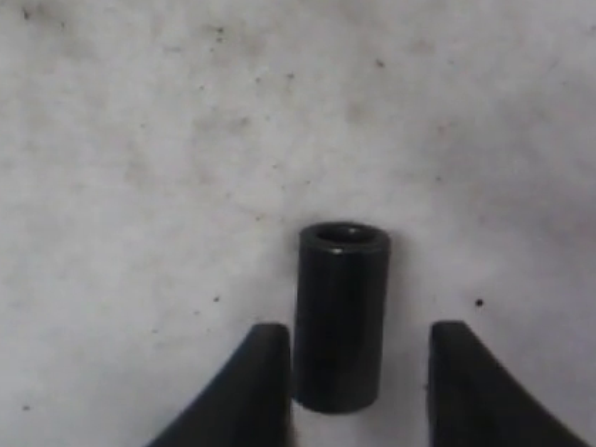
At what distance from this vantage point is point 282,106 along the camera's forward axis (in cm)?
13.8

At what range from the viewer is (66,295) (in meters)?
0.15

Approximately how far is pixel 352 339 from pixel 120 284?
0.05 meters

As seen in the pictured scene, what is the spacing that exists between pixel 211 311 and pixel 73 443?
0.142ft

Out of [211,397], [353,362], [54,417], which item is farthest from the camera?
[54,417]

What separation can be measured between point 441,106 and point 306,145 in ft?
0.09

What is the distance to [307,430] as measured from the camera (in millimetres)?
157

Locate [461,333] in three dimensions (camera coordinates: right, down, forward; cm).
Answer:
(2.6, 1.7, 10.9)

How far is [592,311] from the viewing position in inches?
5.74

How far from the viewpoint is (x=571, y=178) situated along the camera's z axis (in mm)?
139

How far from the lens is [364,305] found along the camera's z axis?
125mm

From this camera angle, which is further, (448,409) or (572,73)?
(572,73)

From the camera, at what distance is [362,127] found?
0.14m

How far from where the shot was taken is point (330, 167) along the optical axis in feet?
0.46

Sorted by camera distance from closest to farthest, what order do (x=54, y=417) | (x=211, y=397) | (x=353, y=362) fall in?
(x=211, y=397)
(x=353, y=362)
(x=54, y=417)

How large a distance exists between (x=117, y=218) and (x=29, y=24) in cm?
4.1

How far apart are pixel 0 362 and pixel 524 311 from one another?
0.11m

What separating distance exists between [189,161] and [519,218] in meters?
0.07

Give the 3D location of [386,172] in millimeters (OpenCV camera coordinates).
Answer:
(18, -10, 141)

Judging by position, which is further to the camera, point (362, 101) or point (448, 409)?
point (362, 101)

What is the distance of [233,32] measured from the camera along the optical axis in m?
0.14

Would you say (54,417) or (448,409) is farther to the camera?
(54,417)

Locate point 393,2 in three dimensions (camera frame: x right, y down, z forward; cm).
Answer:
(1.8, -4.3, 13.1)
